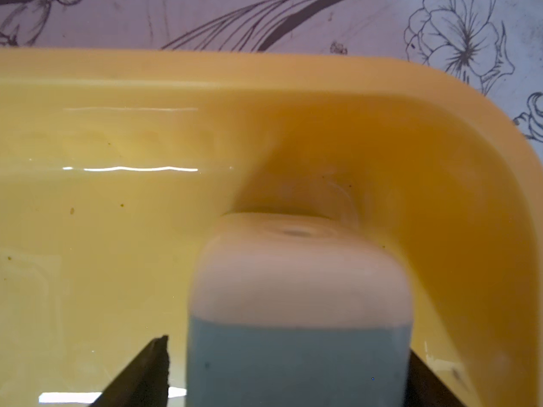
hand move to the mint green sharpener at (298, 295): Right 0.4 cm; up 4.2 cm; back 1.7 cm
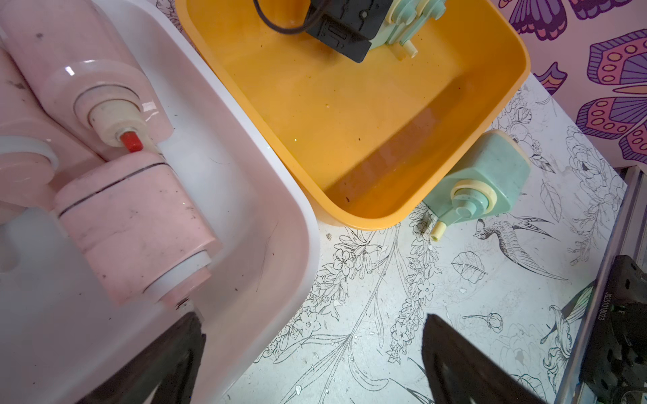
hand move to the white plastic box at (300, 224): Left 0.8 cm; up 0.3 cm; forward 6.8 cm
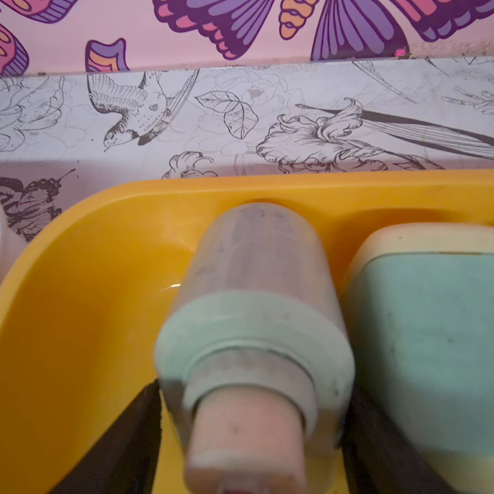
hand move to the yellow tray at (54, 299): Left 8.3 cm; up 1.6 cm; forward 3.0 cm
